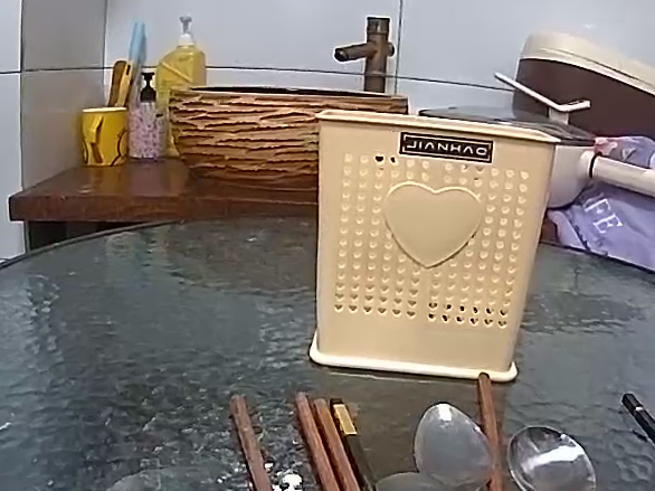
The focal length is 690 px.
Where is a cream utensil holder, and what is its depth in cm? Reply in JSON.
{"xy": [430, 213], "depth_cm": 38.7}
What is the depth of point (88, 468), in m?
0.31
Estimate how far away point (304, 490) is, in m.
0.31
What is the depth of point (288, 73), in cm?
128.6
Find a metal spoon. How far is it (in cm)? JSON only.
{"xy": [449, 445], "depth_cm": 31.9}
